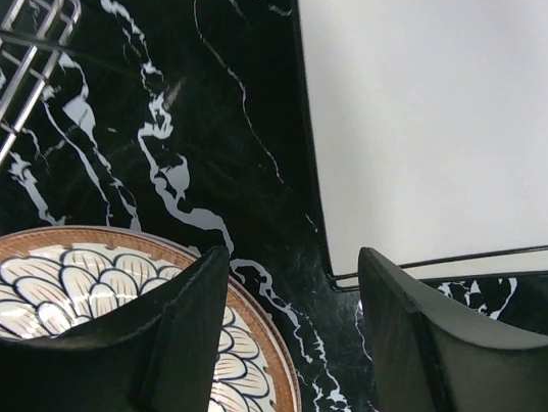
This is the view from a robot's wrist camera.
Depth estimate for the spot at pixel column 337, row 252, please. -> 7.4 in
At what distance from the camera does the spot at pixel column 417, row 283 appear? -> 4.1 in
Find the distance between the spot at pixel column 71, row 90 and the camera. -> 8.7 in
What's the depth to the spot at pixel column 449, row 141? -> 7.3 in
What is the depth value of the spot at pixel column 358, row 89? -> 7.0 in
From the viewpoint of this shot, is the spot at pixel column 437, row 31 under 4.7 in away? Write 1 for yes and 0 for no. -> 0
